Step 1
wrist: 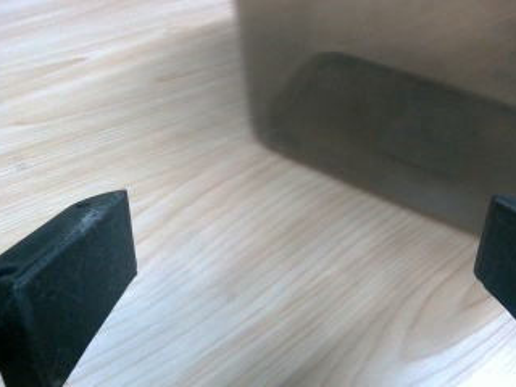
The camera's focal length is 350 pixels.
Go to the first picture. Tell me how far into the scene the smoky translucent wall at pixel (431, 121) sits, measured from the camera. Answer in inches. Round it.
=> 9 inches
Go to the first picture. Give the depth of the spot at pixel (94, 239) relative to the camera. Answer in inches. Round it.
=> 3 inches
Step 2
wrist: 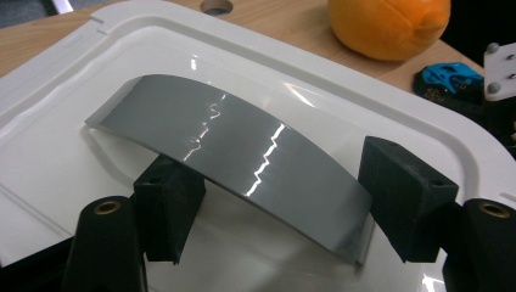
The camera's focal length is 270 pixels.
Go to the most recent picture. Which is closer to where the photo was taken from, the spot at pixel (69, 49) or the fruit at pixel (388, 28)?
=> the spot at pixel (69, 49)
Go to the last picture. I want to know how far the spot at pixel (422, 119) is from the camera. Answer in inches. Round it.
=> 5 inches
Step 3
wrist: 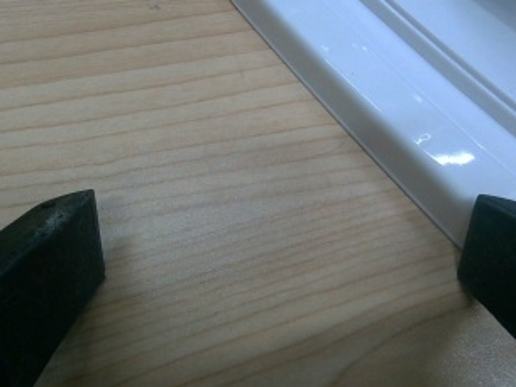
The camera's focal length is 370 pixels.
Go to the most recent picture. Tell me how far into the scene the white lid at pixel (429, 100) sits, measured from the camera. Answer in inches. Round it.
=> 5 inches
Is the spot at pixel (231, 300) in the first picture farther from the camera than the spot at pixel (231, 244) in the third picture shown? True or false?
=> true
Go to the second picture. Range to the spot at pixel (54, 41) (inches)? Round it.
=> 13 inches
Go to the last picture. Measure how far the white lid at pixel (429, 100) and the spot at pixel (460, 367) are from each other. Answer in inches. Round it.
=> 3 inches
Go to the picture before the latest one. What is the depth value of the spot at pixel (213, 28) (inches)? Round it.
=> 7 inches
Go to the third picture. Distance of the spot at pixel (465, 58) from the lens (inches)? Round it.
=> 5 inches
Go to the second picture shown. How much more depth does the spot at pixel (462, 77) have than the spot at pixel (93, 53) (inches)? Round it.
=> 6 inches
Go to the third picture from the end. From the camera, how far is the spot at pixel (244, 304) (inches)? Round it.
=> 6 inches
